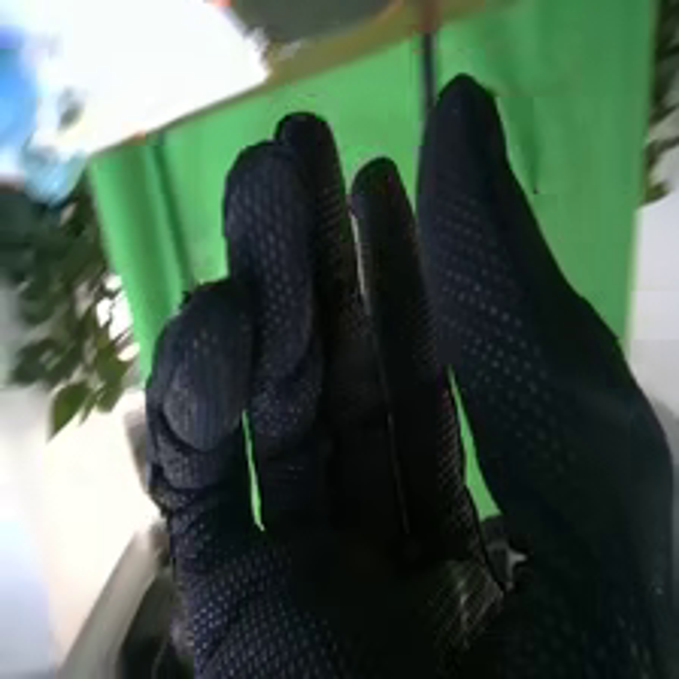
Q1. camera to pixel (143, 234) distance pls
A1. Roughly 1309 mm from the viewpoint.

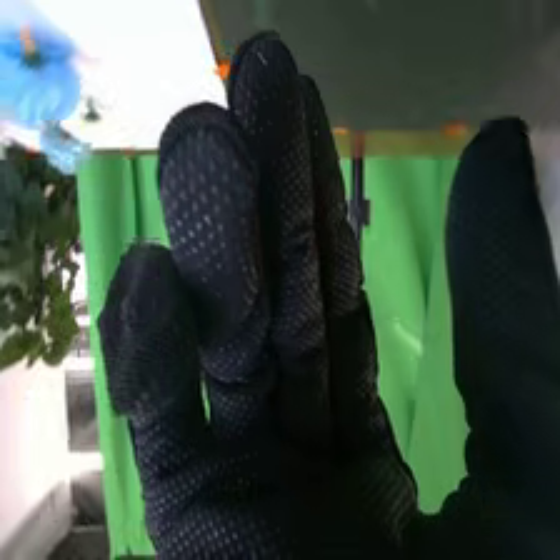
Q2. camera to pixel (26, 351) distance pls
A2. Roughly 2659 mm from the viewpoint.

